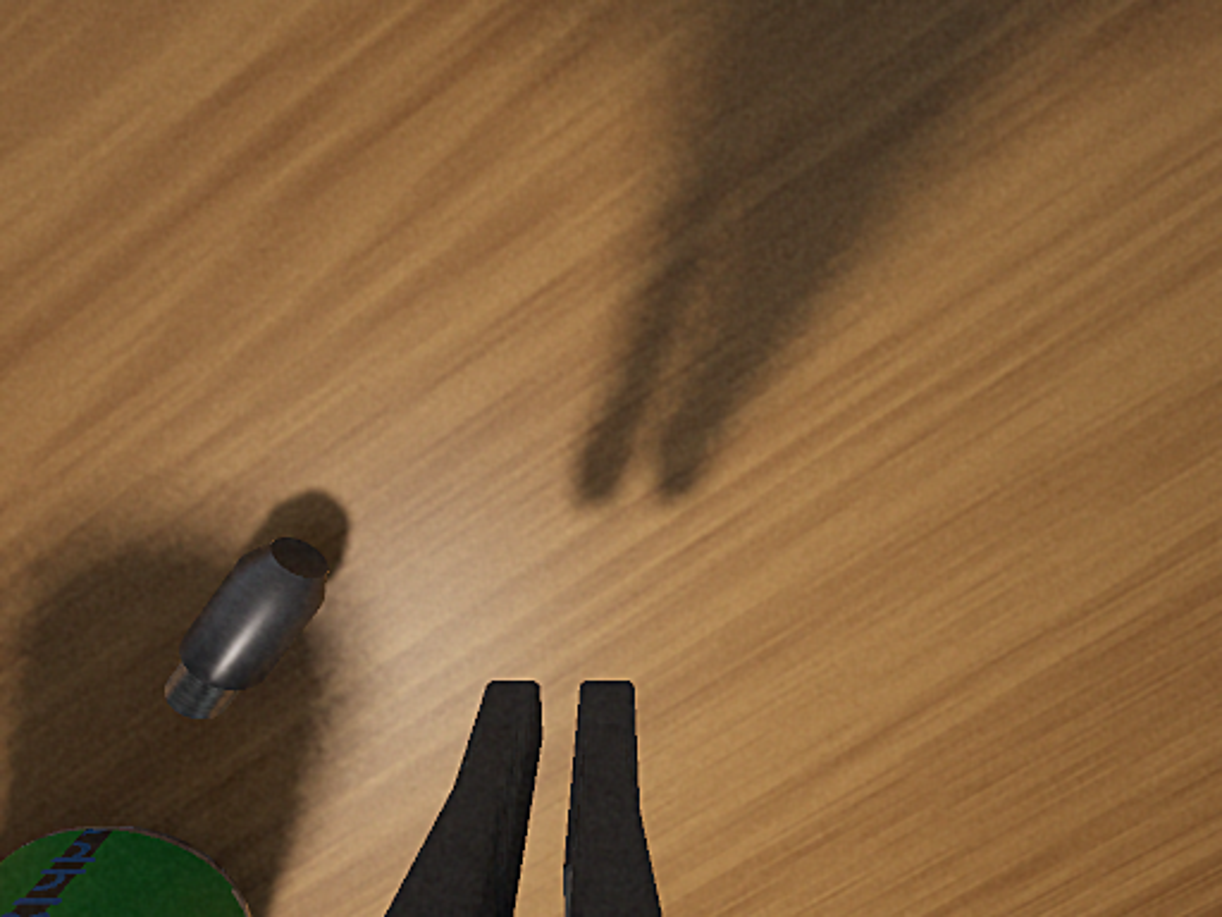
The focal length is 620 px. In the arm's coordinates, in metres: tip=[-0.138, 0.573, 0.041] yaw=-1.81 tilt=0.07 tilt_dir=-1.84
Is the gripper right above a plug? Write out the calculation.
Plug: pixel (247, 626)
Going straight down, the gripper lands at: (563, 596)
Error right in the image ≈ -0.062 m
Error up in the image ≈ 0.006 m, after correcting for the viewing angle (in raw pixels, the point is below the landing spot)
Image right, in the arm's axes = (cos(yaw), sin(yaw)) = (cos(-1.81), sin(-1.81)) = (-0.237, -0.972)
Image up, in the arm's axes = (-sin(yaw), cos(yaw)) = (0.972, -0.237)
Move = error right · image right + error up · image up = -0.062 · (-0.237, -0.972) + 0.006 · (0.972, -0.237) = (0.021, 0.059) m
New position = tip + move = (-0.138, 0.573) + (0.021, 0.059) = (-0.117, 0.632) m
Distance to move = √(0.021² + 0.059²) = 0.063 m
Lined up (within 0.02 m)? 0.063 ≥ 0.02, so no
